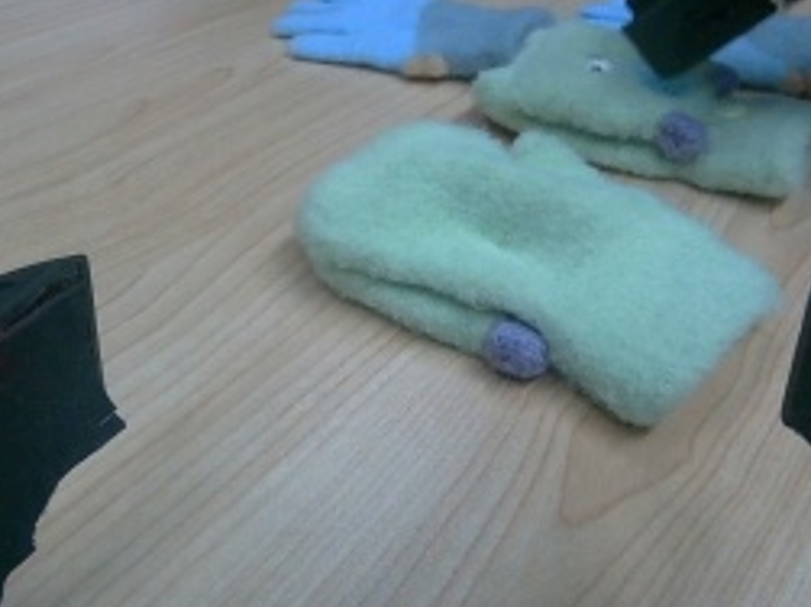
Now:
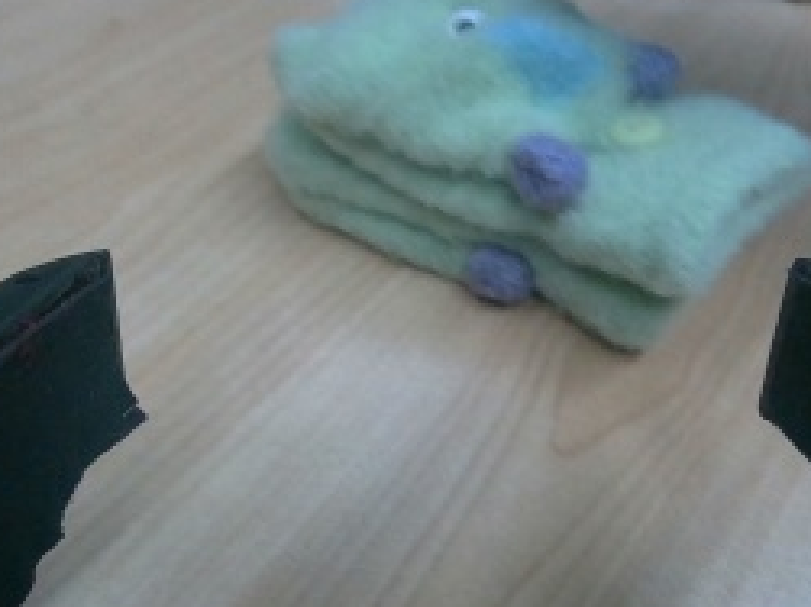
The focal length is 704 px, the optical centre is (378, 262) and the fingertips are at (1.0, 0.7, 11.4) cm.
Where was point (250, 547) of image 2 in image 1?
out of view
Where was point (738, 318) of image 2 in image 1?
[740, 395]
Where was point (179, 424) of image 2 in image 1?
[196, 486]
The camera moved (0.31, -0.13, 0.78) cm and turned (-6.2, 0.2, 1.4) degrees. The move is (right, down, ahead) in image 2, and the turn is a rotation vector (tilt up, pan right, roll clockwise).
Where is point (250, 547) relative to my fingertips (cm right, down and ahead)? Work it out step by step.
In image 1: out of view, so can't triangulate
Depth: about 12.4 cm
Right of the camera = (x - centre x) * depth / focal length = (250 - 378) * 12.4 / 704 = -2.3 cm
Down from the camera = (y - centre y) * depth / focal length = (547 - 262) * 12.4 / 704 = 5.0 cm
Offset = (right, down, depth) - fingertips = (-2.3, 5.0, 12.4) - (1.0, 0.7, 11.4) = (-3.3, 4.3, 1.0) cm
Is that point where the fingertips would close? no
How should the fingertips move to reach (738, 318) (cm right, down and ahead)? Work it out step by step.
In image 1: (740, 395)
Lens distortion: small
Without the rotation = (740, 395) rotated by (6.2, -0.2, -1.4) degrees = (734, 309)
Shift in y = 309 - 318 = -9 px, too small to triangulate
Depth: about 15.8 cm
Right of the camera = (x - centre x) * depth / focal length = (738 - 378) * 15.8 / 704 = 8.1 cm
Down from the camera = (y - centre y) * depth / focal length = (318 - 262) * 15.8 / 704 = 1.3 cm
Offset = (right, down, depth) - fingertips = (8.1, 1.3, 15.8) - (1.0, 0.7, 11.4) = (7.1, 0.6, 4.4) cm
Is that point where the fingertips would close? no
